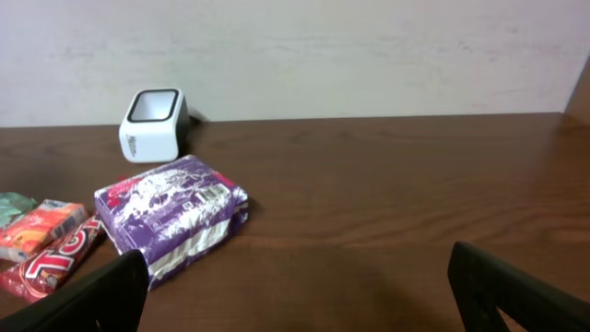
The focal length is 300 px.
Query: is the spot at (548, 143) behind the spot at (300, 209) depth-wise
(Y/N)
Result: Y
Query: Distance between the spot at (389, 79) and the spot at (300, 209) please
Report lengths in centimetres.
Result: roughly 34.6 cm
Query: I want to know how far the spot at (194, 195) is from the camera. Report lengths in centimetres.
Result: roughly 29.8 cm
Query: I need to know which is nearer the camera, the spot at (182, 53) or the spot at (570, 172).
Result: the spot at (570, 172)
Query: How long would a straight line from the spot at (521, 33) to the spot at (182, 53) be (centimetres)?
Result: roughly 61.4 cm
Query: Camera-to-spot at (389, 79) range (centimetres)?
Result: roughly 57.2 cm
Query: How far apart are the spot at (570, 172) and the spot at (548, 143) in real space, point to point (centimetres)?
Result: roughly 9.6 cm
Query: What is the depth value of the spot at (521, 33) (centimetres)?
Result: roughly 53.2 cm
